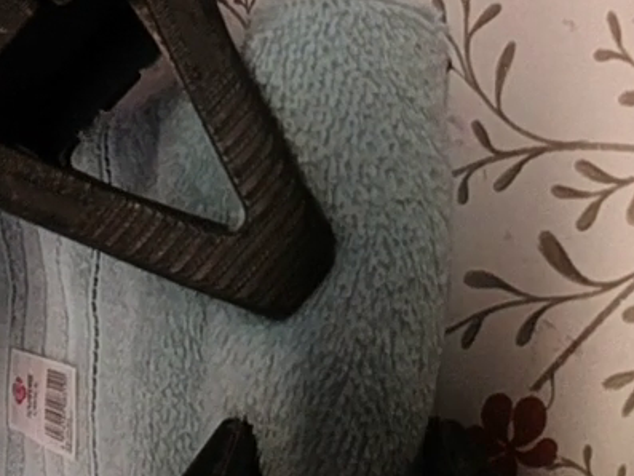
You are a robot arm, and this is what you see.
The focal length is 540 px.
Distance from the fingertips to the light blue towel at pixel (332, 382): 2.5cm.
